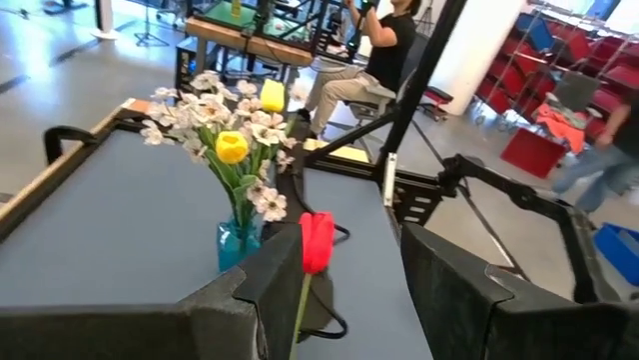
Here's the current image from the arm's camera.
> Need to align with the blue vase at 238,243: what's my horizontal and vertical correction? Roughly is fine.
Left: 15 cm / down: 21 cm
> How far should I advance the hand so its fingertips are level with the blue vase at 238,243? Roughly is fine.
35 cm
